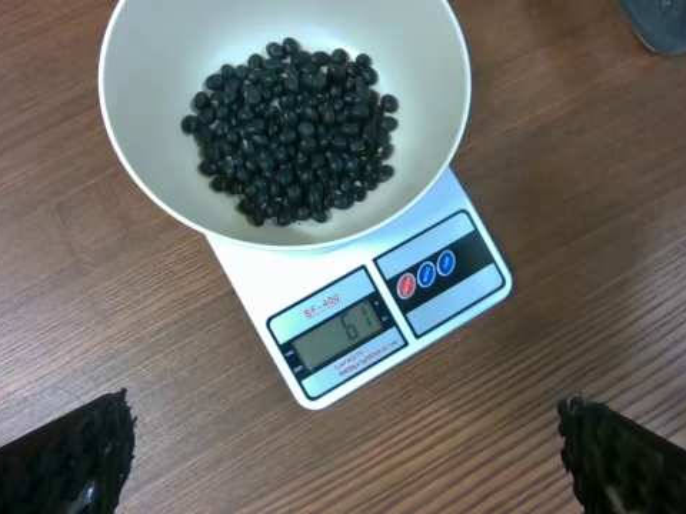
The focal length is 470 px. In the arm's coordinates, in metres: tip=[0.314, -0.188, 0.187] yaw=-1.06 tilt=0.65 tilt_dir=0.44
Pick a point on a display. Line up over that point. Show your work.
Display: at (355, 326)
Where the gripper would land: (340, 372)
Error right in the image ≈ 0.008 m
Error up in the image ≈ 0.026 m
Image right, in the arm's axes = (cos(yaw), sin(yaw)) = (cos(-1.06), sin(-1.06)) = (0.489, -0.872)
Image up, in the arm's axes = (-sin(yaw), cos(yaw)) = (0.872, 0.489)
Move = error right × image right + error up × image up = 0.008 × (0.489, -0.872) + 0.026 × (0.872, 0.489) = (0.027, 0.006) m
Target = tip + move = (0.314, -0.188) + (0.027, 0.006) = (0.341, -0.182) m
Distance to move = √(0.027² + 0.006²) = 0.028 m
Lined up to begin with (within 0.02 m)? 0.028 ≥ 0.02, so no
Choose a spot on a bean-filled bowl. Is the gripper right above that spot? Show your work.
Bean-filled bowl: at (232, 137)
Where the gripper would land: (340, 372)
Error right in the image ≈ -0.064 m
Error up in the image ≈ 0.130 m
Image right, in the arm's axes = (cos(yaw), sin(yaw)) = (cos(-1.06), sin(-1.06)) = (0.489, -0.872)
Image up, in the arm's axes = (-sin(yaw), cos(yaw)) = (0.872, 0.489)
Move = error right × image right + error up × image up = -0.064 × (0.489, -0.872) + 0.130 × (0.872, 0.489) = (0.082, 0.119) m
Target = tip + move = (0.314, -0.188) + (0.082, 0.119) = (0.396, -0.069) m
Distance to move = √(0.082² + 0.119²) = 0.145 m
Lined up (within 0.02 m)? 0.145 ≥ 0.02, so no
